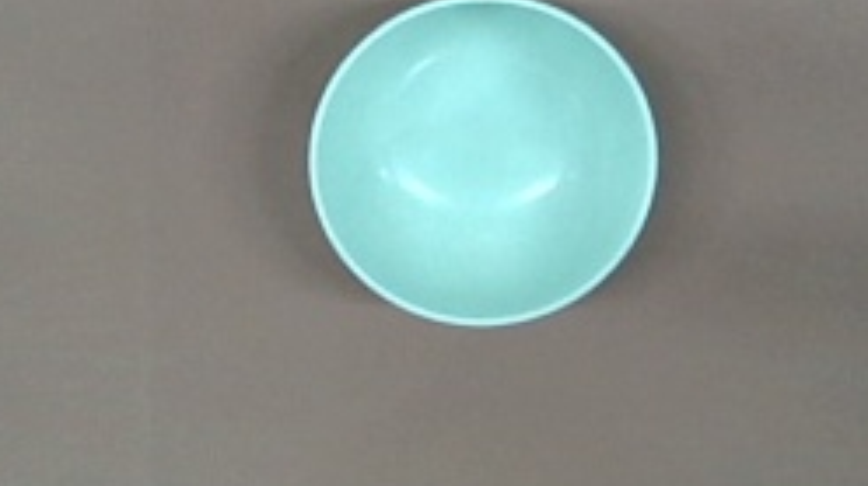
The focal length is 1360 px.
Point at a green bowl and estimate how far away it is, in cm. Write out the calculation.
Location: (481, 152)
Endpoints: (362, 281), (604, 39)
Size in the image = √((604 − 362)² + (281 − 39)²) = 342 px
Real size ≈ 13.6 cm
Depth = focal length × real size ÷ size in the image = 1360 × 13.6 ÷ 342 = 54.1 cm
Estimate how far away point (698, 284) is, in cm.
59.6
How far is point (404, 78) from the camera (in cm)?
56.8
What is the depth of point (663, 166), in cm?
58.4
